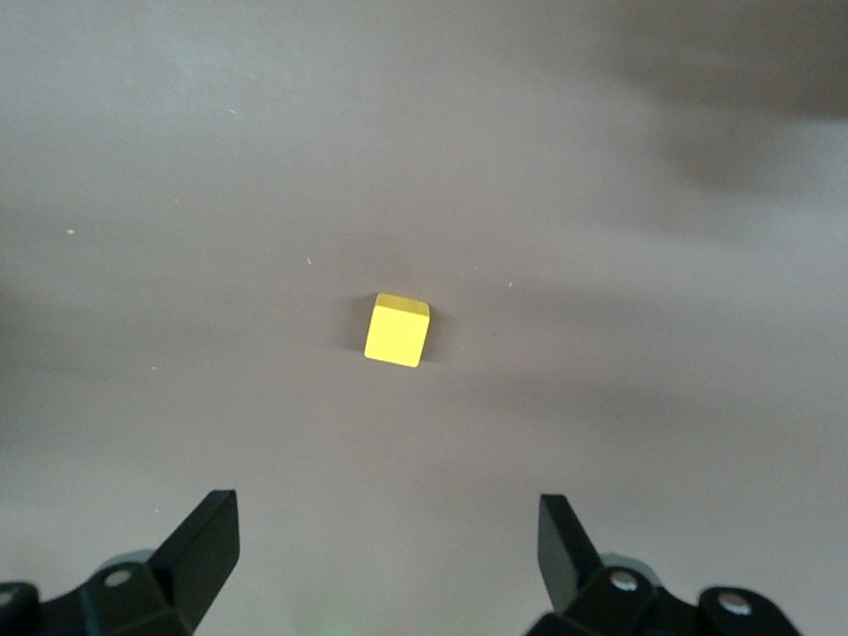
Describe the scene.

A single yellow block sits near the middle of a plain grey surface with a few tiny pale specks on it. Two black gripper fingers reach in from the bottom corners, and soft shadows fall across the surface.

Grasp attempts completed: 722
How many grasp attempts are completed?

722 grasp attempts have been completed.

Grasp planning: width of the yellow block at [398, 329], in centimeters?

5.3 centimetres

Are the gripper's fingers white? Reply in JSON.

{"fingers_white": false, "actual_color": "black"}

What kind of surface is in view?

A plain, smooth grey surface

